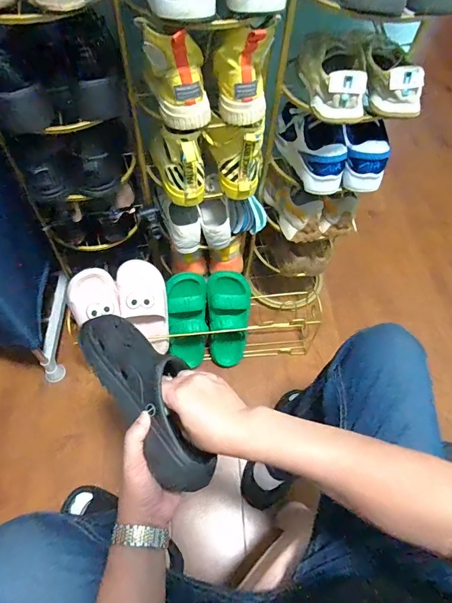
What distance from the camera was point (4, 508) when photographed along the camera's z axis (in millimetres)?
821

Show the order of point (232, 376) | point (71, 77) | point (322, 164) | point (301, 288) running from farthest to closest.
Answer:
point (301, 288) → point (232, 376) → point (322, 164) → point (71, 77)

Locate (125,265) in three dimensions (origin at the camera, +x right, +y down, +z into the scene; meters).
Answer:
(-0.237, -0.085, 0.863)

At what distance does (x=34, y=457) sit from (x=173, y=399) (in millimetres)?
663

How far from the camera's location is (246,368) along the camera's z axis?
1030 millimetres

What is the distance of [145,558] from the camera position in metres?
0.391

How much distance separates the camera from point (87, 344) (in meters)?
0.489

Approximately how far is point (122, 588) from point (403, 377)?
1.468 feet

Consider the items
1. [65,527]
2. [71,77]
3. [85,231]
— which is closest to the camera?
[65,527]

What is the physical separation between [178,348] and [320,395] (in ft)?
1.440

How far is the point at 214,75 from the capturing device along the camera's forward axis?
60.2 centimetres

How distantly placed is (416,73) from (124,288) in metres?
0.688

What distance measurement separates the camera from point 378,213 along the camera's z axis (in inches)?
49.69

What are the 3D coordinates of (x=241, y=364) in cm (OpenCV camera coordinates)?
(4.4, 17.9, 103.5)

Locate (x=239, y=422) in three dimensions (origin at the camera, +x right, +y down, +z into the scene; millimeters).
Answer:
(15, 138, 416)

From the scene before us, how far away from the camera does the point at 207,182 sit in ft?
2.636

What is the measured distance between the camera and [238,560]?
0.824 metres

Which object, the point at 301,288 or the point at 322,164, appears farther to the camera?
the point at 301,288

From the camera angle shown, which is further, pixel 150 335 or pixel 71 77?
pixel 150 335

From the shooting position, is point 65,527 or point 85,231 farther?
point 85,231

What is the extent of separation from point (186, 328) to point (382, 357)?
0.478m

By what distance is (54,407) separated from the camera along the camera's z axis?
940mm

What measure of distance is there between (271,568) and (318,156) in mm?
716
